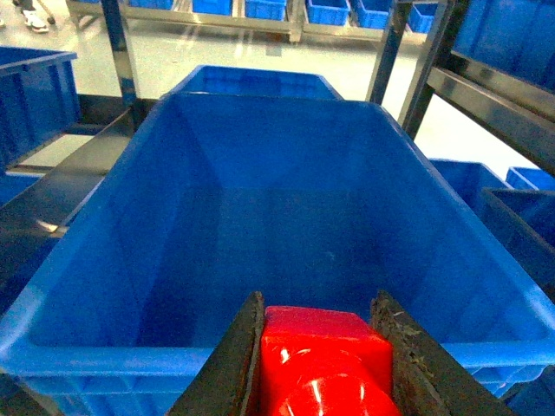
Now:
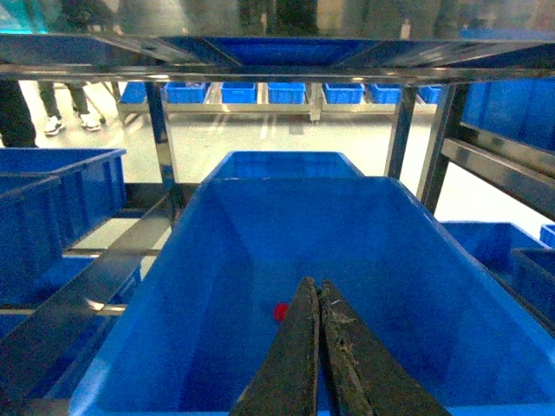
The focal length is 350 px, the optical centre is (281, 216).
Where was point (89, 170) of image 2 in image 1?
[31, 73]
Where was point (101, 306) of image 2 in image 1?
[55, 228]
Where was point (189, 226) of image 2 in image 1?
[147, 143]
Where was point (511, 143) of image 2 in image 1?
[501, 76]
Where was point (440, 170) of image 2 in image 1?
[423, 101]
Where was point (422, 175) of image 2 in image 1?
[404, 105]
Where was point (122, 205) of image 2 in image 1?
[75, 120]
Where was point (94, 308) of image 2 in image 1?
[46, 229]
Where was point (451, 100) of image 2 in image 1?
[446, 21]
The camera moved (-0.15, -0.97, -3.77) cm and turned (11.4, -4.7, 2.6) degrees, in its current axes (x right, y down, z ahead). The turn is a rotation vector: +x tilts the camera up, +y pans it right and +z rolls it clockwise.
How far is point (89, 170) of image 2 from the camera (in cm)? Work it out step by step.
Match in image 1: (31, 73)
Lens distortion: small
Without the rotation = (31, 73) rotated by (-11.4, 4.7, -2.6) degrees = (80, 164)
Parallax in x = 80 - 89 = -9 px, too small to triangulate
Depth ≈ 80.4 cm
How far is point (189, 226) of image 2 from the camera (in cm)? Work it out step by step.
Match in image 1: (147, 143)
Lens distortion: small
Without the rotation = (147, 143) rotated by (-11.4, 4.7, -2.6) degrees = (180, 220)
Parallax in x = 180 - 189 = -9 px, too small to triangulate
Depth ≈ 45.2 cm
